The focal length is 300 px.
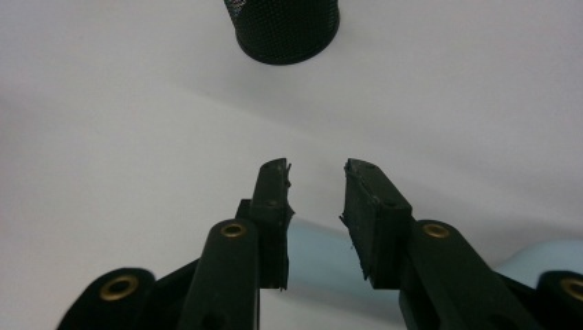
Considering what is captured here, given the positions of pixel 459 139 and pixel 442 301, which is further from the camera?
pixel 459 139

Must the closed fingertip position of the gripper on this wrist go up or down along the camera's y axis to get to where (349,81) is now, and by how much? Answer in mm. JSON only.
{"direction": "up", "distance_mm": 64}

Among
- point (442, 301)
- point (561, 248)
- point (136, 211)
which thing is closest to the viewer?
point (442, 301)

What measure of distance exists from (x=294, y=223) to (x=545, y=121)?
16.1 cm

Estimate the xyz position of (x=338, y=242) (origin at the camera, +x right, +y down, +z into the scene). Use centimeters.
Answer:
(2.7, 4.4, 16.9)

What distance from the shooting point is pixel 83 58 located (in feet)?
0.855

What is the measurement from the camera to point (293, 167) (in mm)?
191

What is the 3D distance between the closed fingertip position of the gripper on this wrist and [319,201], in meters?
0.070

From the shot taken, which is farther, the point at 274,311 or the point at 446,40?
the point at 446,40

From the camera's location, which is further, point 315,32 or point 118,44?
point 118,44

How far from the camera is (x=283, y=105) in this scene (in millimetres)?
210

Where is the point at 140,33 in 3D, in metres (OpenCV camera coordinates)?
(-0.132, -0.115, 0.261)

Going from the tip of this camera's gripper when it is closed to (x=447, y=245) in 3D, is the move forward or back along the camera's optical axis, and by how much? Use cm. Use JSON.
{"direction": "back", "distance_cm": 4.6}

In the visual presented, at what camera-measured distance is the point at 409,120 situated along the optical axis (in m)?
0.191

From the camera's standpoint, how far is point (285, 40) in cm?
20.3

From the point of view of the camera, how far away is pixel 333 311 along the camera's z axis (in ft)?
0.514

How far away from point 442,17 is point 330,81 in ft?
0.315

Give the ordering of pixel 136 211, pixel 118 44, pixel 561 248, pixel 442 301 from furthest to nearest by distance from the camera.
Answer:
pixel 118 44, pixel 136 211, pixel 561 248, pixel 442 301

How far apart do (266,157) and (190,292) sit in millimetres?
144

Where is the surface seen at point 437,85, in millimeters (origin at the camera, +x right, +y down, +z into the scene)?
(97, -52, 197)

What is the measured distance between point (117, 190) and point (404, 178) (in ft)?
0.621

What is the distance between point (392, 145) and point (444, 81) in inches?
2.30

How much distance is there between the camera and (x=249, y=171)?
195mm

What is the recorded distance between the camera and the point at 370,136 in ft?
0.625

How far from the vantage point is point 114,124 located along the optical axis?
0.227m

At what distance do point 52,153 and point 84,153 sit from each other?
0.091ft

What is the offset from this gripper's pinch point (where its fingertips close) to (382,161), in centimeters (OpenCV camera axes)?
(4.8, -0.8, 7.1)
